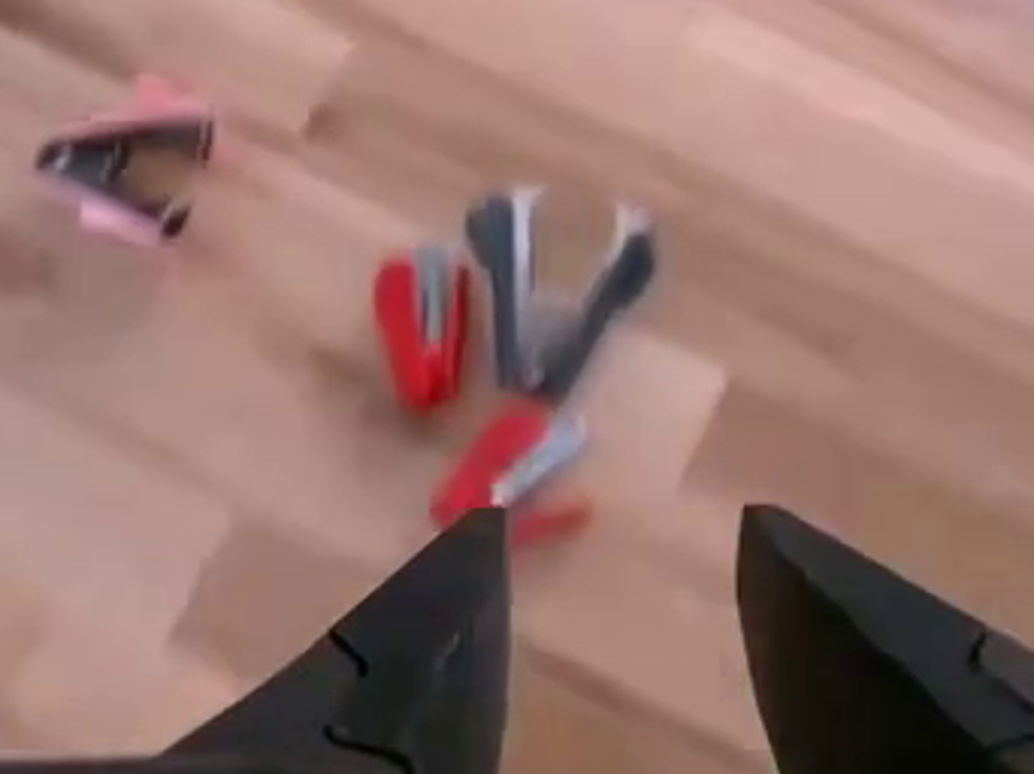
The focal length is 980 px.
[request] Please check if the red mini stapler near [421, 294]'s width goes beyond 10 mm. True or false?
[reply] true
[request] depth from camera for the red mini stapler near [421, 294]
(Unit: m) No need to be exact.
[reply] 0.27 m
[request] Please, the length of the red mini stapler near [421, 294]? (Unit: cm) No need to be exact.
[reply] 5 cm
